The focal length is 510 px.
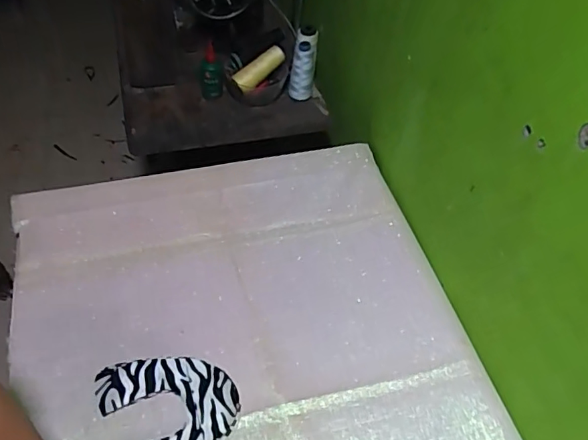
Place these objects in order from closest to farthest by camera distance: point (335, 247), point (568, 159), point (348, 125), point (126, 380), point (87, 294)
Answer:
1. point (568, 159)
2. point (126, 380)
3. point (87, 294)
4. point (335, 247)
5. point (348, 125)

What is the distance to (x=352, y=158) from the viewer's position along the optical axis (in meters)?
0.92

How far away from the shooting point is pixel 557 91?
0.51 metres

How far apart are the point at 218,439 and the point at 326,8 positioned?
92.3 cm

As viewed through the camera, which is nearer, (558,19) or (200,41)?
(558,19)

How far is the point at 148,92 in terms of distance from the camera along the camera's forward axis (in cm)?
103.9

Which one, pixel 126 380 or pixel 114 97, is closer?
pixel 126 380

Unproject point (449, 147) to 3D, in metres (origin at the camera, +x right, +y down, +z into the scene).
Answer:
(0.208, -0.098, 0.703)

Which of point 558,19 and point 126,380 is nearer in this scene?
point 558,19

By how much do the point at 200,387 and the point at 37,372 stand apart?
0.707 ft

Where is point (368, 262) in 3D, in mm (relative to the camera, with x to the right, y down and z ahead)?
(112, 65, 782)

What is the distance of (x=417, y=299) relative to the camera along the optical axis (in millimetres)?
746

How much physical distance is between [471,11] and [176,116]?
1.868 ft

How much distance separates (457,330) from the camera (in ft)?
2.40

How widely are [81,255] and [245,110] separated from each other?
438mm

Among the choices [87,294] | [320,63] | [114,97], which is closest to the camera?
[87,294]

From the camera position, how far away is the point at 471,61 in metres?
0.65

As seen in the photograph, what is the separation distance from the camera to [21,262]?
73.0cm

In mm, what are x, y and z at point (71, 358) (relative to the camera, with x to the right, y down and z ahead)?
(-294, 182, 649)

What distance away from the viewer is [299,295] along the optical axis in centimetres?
74.2

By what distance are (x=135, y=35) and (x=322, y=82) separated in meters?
0.40

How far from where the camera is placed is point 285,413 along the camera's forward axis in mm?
629

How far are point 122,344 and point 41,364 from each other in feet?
0.34
